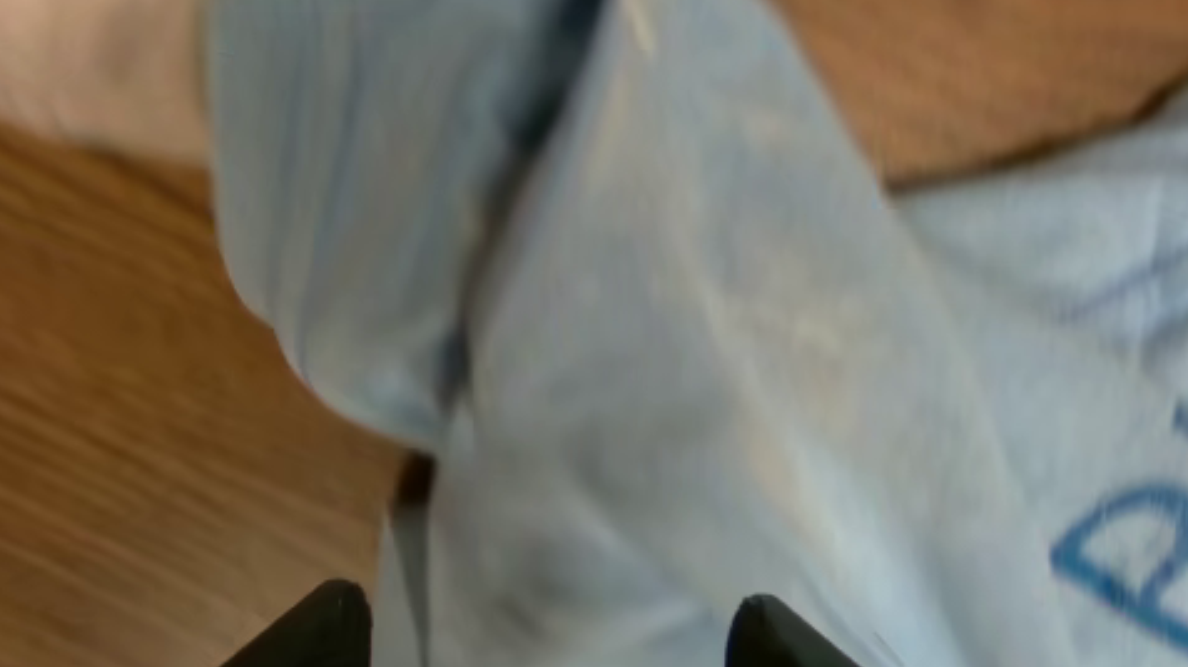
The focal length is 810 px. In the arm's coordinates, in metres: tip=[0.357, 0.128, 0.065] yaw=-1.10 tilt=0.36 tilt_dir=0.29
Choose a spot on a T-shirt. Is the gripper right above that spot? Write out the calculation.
T-shirt: at (529, 185)
Going straight down, the gripper lands at: (528, 475)
Error right in the image ≈ 0.000 m
Error up in the image ≈ 0.057 m
Image right, in the arm's axes = (cos(yaw), sin(yaw)) = (cos(-1.10), sin(-1.10)) = (0.454, -0.891)
Image up, in the arm's axes = (-sin(yaw), cos(yaw)) = (0.891, 0.454)
Move = error right × image right + error up × image up = 0.000 × (0.454, -0.891) + 0.057 × (0.891, 0.454) = (0.051, 0.026) m
New position = tip + move = (0.357, 0.128) + (0.051, 0.026) = (0.408, 0.154) m
Length of the move = √(0.051² + 0.026²) = 0.057 m
Lined up (within 0.02 m)? 0.057 ≥ 0.02, so no
